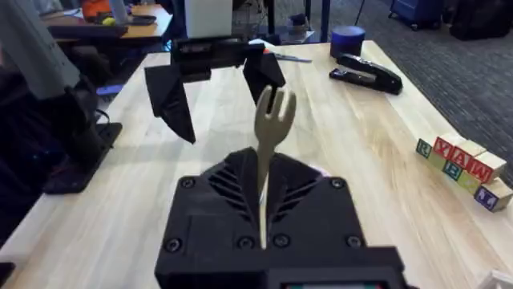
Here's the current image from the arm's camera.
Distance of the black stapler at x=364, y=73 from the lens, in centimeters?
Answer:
approx. 75.9 cm
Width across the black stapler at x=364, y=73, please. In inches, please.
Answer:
approx. 2.3 in
